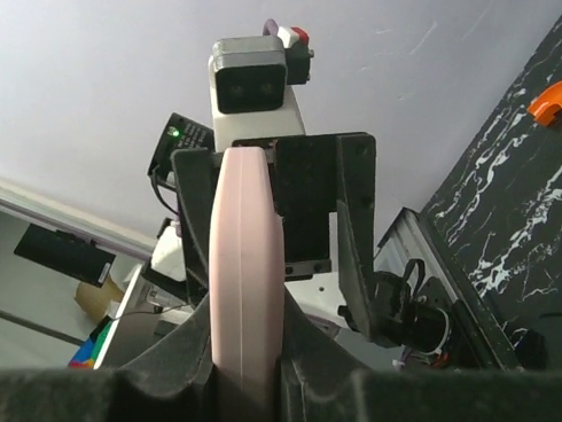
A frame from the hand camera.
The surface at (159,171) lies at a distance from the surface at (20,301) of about 3.25 m.
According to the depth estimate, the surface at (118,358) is 1.03 m from the camera.
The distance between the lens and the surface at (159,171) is 0.35 m.
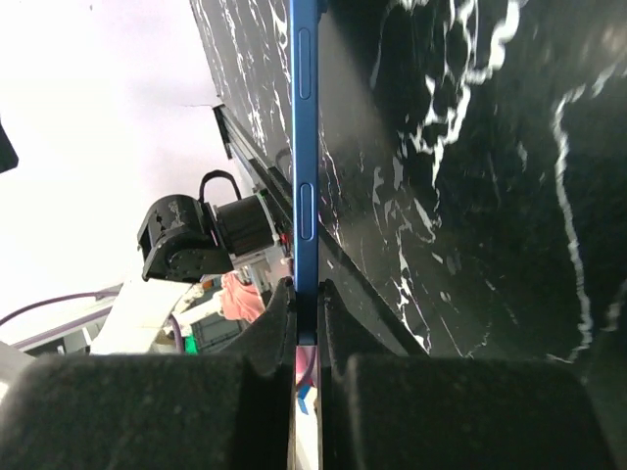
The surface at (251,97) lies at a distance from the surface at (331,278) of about 0.18 m.
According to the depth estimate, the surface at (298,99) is 0.10 m from the camera.
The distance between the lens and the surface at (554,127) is 0.08 m.
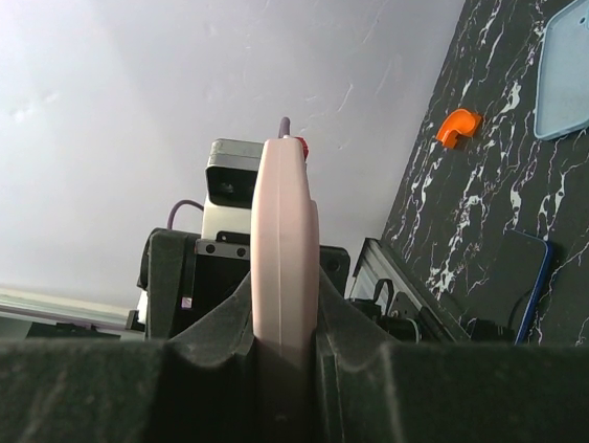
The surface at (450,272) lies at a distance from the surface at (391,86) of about 0.39 m.
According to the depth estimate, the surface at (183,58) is 0.73 m from the camera.
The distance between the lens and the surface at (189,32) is 0.71 m.
